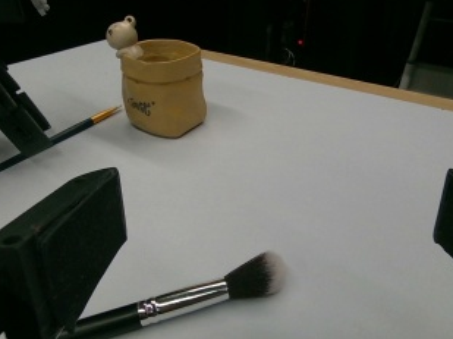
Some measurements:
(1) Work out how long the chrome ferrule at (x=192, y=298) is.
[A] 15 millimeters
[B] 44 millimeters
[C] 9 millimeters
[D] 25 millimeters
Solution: [B]
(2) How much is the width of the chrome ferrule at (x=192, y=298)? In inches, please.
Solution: 0.5 inches
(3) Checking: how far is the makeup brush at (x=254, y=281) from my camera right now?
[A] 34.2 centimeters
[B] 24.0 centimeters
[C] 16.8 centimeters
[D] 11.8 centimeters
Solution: [C]
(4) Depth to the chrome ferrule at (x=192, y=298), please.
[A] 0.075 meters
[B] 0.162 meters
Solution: [B]
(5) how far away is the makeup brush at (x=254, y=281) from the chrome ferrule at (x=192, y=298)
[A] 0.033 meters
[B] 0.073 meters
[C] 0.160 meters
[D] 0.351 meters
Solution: [A]
